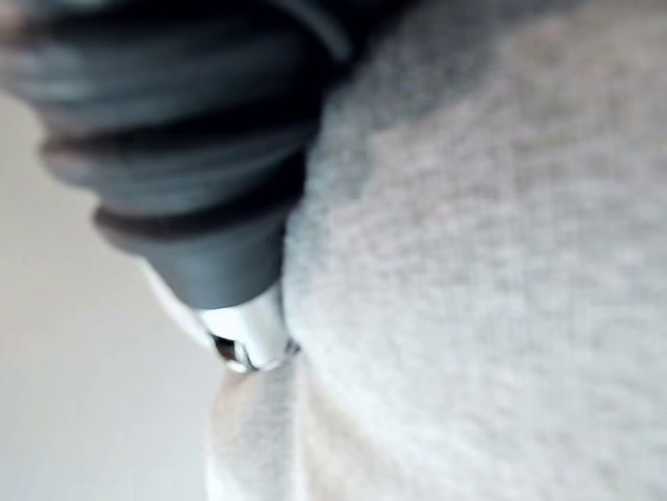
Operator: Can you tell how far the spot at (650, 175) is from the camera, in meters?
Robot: 0.055 m
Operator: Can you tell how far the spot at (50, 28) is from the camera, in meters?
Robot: 0.045 m
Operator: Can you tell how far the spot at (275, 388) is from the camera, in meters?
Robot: 0.101 m
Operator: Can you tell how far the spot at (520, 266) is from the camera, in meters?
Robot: 0.057 m
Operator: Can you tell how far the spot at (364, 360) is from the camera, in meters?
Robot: 0.078 m
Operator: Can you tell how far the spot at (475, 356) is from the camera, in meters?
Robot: 0.063 m
